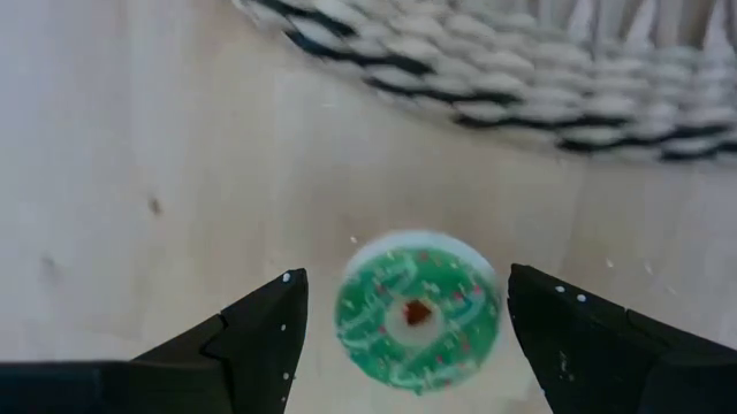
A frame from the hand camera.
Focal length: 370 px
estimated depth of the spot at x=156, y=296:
13.4 cm.
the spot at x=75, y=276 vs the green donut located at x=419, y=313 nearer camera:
The green donut located at x=419, y=313.
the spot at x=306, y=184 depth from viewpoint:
11.6 cm.
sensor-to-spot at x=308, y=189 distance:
11.7 cm.
